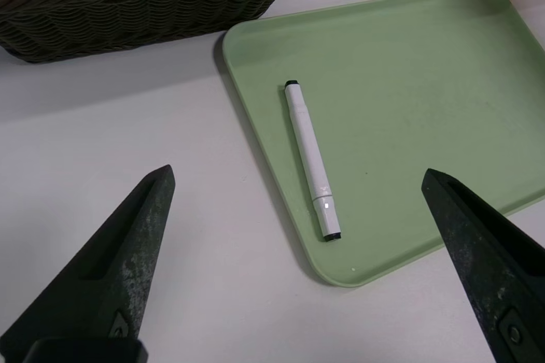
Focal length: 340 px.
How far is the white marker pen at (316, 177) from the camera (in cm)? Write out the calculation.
Physical span ≈ 15.1 cm
Edge pixels: (291, 80), (333, 239)
Apparent span = √((333 - 291)² + (239 - 80)²) = 164 px
Depth = focal length × physical span / apparent span = 340 × 15.1 / 164 = 31.3 cm
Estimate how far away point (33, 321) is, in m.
0.065
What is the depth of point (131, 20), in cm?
26.6
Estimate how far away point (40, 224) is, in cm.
24.7
